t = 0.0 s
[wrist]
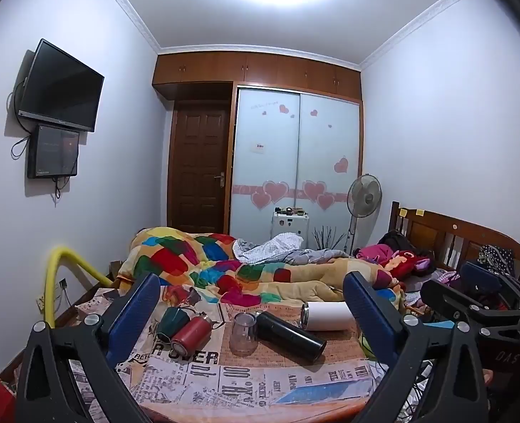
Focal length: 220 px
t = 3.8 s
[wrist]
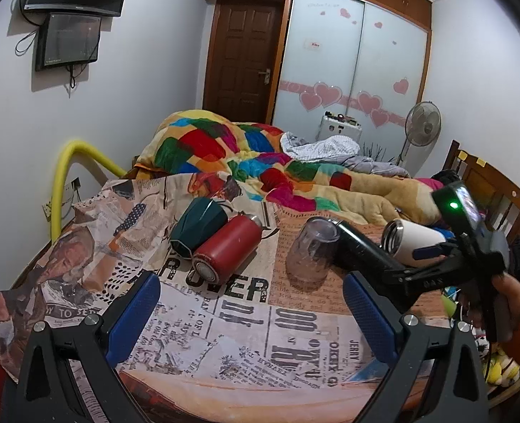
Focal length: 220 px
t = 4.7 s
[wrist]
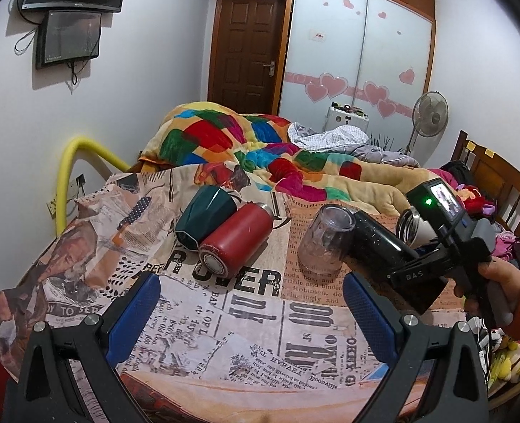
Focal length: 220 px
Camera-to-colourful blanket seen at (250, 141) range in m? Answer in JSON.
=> {"value_m": 0.92}
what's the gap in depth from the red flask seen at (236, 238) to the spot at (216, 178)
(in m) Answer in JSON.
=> {"value_m": 0.28}
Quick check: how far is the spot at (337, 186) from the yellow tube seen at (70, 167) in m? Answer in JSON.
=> {"value_m": 1.27}
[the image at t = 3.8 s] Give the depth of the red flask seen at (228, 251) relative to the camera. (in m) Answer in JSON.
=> {"value_m": 0.30}
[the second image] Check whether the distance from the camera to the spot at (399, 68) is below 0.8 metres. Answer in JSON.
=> {"value": false}
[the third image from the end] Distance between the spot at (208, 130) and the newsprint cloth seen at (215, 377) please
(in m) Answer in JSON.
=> {"value_m": 2.98}
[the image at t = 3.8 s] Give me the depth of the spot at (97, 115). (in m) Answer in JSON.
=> {"value_m": 1.00}
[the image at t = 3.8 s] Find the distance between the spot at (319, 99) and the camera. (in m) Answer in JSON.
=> {"value_m": 1.91}
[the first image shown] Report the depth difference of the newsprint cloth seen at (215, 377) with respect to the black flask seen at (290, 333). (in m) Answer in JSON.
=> {"value_m": -0.10}
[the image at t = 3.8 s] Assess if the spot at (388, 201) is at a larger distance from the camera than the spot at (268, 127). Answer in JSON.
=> {"value": false}
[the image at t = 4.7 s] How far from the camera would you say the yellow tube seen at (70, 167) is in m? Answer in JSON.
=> {"value_m": 0.81}
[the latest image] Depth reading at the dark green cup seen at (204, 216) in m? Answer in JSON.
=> {"value_m": 0.30}
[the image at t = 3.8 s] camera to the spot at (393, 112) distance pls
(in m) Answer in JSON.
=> {"value_m": 1.81}
